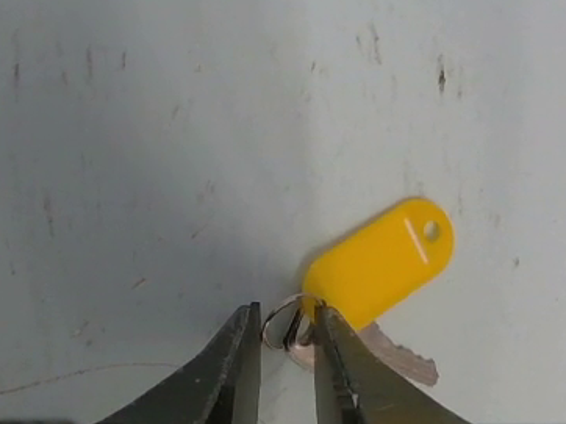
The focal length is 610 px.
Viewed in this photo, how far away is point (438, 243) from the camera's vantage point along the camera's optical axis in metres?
0.169

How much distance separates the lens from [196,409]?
0.083 m

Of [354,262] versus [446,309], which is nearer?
[354,262]

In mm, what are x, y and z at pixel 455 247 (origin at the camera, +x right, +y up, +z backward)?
(50, -11, -178)

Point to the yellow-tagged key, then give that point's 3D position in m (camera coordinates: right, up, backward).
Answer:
(377, 262), at (0.025, -0.013, -0.160)

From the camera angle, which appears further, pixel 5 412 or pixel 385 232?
pixel 385 232

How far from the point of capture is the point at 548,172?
189mm

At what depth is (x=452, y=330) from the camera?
180 millimetres

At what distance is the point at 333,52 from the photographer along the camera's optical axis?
0.514 ft

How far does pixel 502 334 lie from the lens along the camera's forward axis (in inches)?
7.40

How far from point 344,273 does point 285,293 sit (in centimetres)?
1.6

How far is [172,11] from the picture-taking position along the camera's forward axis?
140 millimetres

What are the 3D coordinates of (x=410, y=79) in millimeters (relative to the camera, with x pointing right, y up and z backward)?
(34, 36, -166)

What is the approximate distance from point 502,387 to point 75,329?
13.1 cm

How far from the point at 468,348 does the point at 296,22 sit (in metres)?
0.107

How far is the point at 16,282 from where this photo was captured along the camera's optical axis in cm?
13.2

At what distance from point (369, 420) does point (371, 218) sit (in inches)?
3.63

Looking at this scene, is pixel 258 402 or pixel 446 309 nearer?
pixel 258 402
